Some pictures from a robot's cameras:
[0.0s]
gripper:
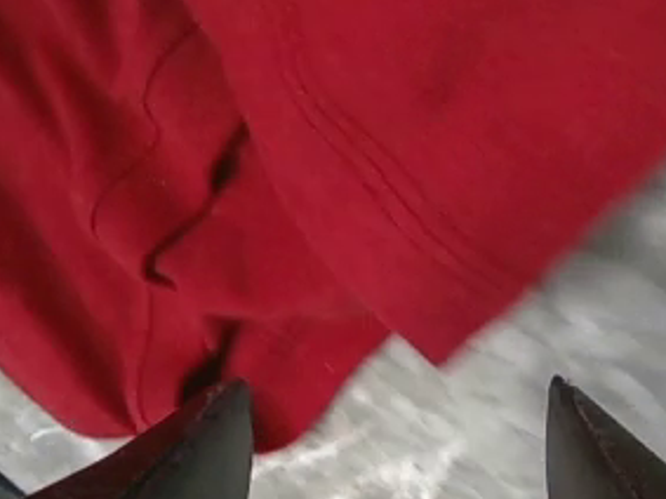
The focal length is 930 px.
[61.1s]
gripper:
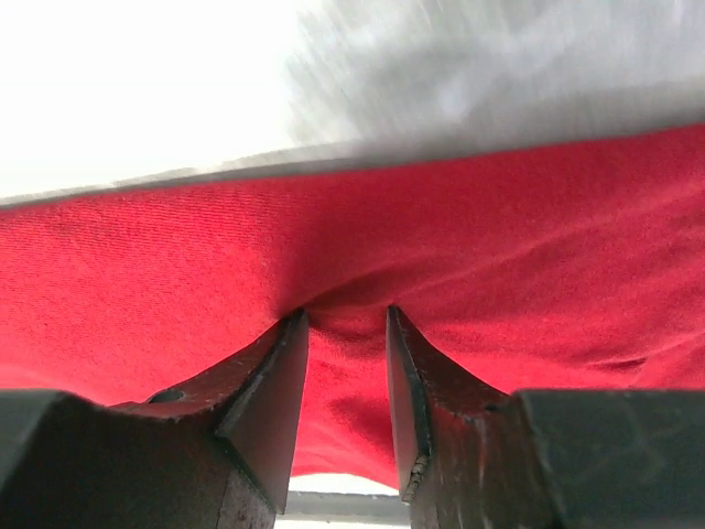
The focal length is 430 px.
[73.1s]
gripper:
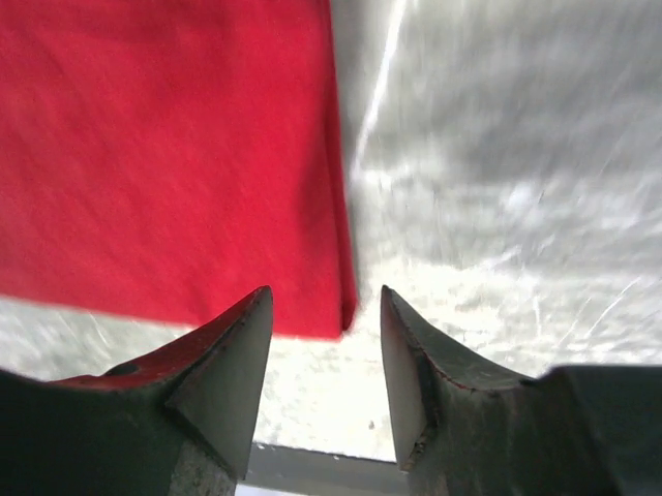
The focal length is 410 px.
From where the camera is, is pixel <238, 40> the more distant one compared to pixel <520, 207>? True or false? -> false
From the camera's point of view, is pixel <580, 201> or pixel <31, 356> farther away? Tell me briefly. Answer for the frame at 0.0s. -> Probably pixel <31, 356>.
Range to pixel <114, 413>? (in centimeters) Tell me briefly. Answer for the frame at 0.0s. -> Estimated at 24.7cm.
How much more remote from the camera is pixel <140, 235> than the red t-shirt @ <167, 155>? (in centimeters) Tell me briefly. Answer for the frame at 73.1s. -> About 3.3cm further away.
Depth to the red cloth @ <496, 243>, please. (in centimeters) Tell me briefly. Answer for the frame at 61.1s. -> Looks like 11.4cm.
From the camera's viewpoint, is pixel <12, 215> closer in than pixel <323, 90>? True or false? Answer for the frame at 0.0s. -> false
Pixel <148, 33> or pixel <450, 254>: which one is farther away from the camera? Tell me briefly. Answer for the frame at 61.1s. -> My answer is pixel <450, 254>.
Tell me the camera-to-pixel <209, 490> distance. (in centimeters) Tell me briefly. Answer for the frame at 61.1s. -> Approximately 6.3cm.
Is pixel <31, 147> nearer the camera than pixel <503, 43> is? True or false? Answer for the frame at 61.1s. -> false
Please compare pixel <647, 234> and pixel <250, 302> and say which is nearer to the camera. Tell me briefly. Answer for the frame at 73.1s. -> Pixel <250, 302> is closer.
